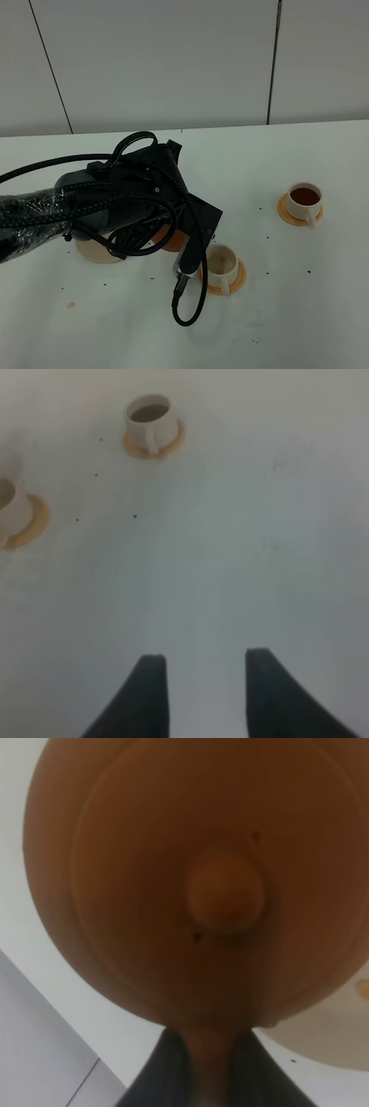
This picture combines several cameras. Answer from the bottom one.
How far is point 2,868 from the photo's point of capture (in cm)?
30.0

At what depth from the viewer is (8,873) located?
0.30m

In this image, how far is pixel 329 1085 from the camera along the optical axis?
300 millimetres

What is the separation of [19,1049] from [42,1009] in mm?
37

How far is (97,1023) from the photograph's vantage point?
0.35m

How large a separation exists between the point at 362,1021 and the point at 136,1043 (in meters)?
0.17

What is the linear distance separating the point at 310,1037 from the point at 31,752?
0.668ft

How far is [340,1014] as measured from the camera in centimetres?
24.1

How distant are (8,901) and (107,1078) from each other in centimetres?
19.1

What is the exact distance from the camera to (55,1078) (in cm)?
40.3

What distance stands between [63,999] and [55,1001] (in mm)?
17

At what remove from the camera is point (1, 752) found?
23.0 cm

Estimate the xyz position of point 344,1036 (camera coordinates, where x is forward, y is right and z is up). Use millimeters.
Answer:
(248, 85, -60)

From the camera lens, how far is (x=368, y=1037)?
0.796ft

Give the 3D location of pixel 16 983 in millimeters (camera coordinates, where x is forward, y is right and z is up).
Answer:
(378, -133, -48)

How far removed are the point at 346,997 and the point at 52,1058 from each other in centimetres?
26.8

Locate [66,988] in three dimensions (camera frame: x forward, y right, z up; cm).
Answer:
(34.4, -8.6, -4.8)

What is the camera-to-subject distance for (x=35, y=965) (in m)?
0.35
